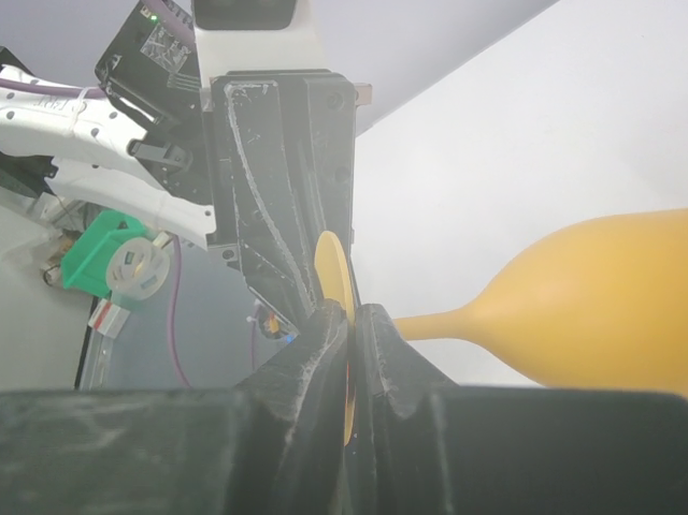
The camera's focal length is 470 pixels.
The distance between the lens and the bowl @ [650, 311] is 15.6 centimeters.
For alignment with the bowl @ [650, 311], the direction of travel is right.
